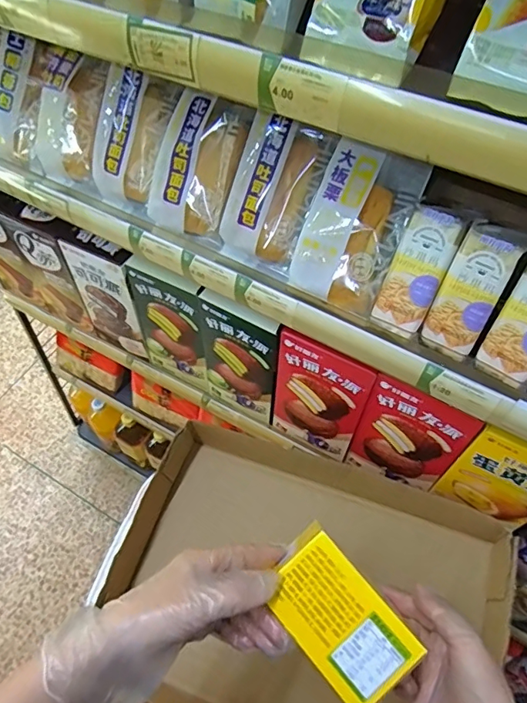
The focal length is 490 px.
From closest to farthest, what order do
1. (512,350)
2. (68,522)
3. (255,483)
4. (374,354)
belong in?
(512,350) → (374,354) → (255,483) → (68,522)

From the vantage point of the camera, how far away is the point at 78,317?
802mm

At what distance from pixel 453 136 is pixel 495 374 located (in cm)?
20.8

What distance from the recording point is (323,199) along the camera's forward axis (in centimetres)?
44.9

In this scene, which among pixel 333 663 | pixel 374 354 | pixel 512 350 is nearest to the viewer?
pixel 333 663

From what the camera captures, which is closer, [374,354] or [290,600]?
[290,600]

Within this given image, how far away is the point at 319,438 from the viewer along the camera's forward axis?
67.8cm

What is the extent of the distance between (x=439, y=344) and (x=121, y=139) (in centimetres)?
39.6

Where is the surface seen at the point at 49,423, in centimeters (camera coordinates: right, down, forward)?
(-63.6, 21.4, 144.6)

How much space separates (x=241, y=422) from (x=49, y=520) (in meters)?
0.841

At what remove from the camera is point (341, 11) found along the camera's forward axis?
1.137ft

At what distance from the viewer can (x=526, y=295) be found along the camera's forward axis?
1.306 feet

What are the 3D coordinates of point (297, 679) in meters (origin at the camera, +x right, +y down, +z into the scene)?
(0.037, 0.356, 0.528)

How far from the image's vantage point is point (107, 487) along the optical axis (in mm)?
1359

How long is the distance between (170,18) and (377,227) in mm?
248

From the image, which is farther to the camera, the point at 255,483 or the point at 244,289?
the point at 255,483

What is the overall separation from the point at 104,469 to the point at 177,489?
821 millimetres

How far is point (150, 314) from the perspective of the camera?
2.227 feet

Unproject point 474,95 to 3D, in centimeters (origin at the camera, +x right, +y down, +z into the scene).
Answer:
(14.1, -17.1, 32.7)

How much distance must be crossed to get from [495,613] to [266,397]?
1.192 feet

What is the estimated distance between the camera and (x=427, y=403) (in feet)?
1.668

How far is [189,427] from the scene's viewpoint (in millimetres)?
635

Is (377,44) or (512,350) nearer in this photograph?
(377,44)
